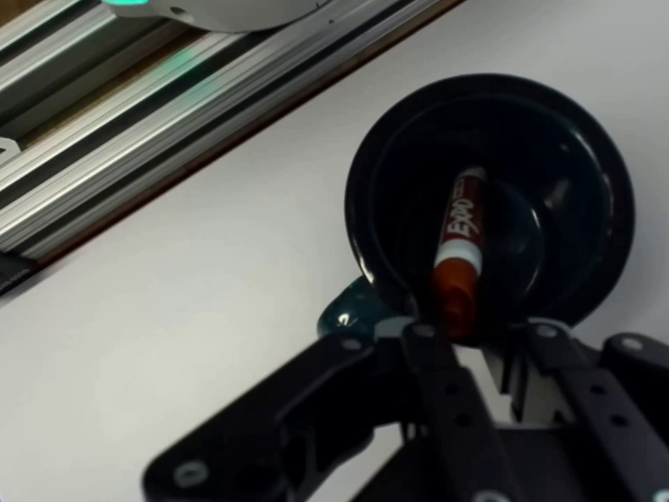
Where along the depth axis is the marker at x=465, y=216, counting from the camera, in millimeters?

around 196 mm

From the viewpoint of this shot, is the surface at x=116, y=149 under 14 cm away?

no

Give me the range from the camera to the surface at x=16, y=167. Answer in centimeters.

around 27.9 cm

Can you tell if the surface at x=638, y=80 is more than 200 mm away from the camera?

yes

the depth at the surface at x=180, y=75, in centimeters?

around 27.4 cm

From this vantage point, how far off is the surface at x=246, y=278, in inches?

around 11.3 in

